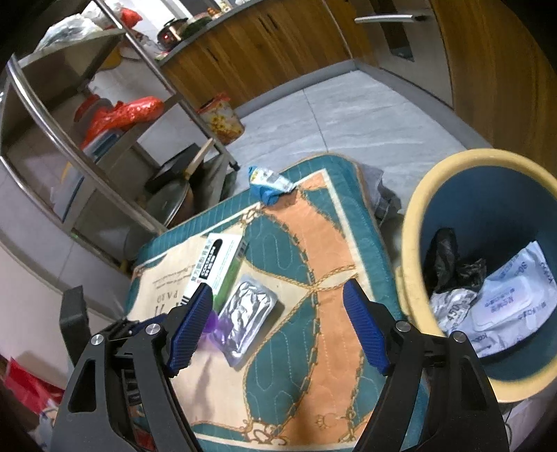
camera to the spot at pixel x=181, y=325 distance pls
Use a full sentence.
Relative to the camera, the spot at pixel x=181, y=325 sits at a depth of 7.6 cm.

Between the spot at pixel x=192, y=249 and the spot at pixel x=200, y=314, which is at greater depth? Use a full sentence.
For the spot at pixel x=192, y=249 versus the spot at pixel x=200, y=314, the deeper object is the spot at pixel x=192, y=249.

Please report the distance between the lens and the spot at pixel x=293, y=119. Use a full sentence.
The depth of the spot at pixel x=293, y=119 is 102.6 cm.

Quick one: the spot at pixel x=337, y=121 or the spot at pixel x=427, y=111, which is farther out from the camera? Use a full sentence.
Between the spot at pixel x=427, y=111 and the spot at pixel x=337, y=121, the object deeper in the scene is the spot at pixel x=337, y=121.

